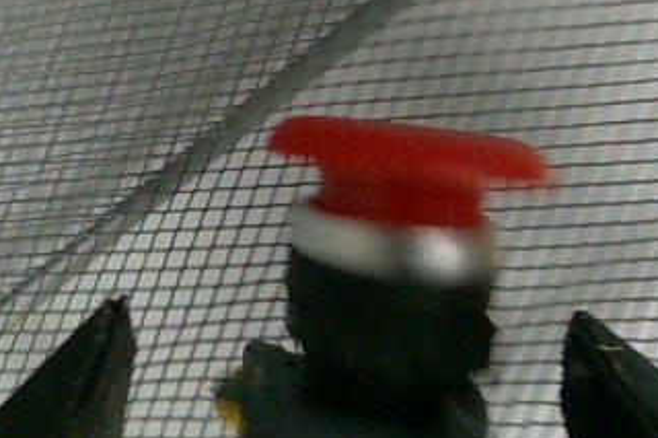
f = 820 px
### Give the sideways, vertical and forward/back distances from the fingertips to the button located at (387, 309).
0.3 inches right, 0.0 inches down, 0.0 inches forward.

